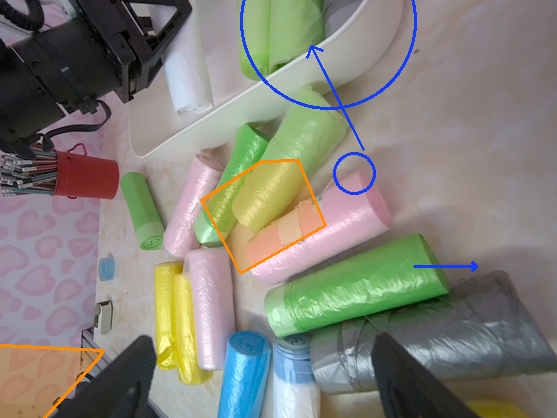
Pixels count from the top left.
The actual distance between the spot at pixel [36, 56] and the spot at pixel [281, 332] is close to 28.5 cm.
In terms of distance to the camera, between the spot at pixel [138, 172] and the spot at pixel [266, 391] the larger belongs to the spot at pixel [138, 172].
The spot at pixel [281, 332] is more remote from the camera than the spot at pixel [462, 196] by 4.1 cm.
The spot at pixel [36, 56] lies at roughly 16.3 cm from the camera.
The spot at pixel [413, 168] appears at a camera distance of 20.9 cm.
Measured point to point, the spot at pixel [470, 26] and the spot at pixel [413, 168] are 10.1 cm apart.
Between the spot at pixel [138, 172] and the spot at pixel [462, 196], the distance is 53.2 cm.
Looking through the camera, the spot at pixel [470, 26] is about 19.3 cm away.
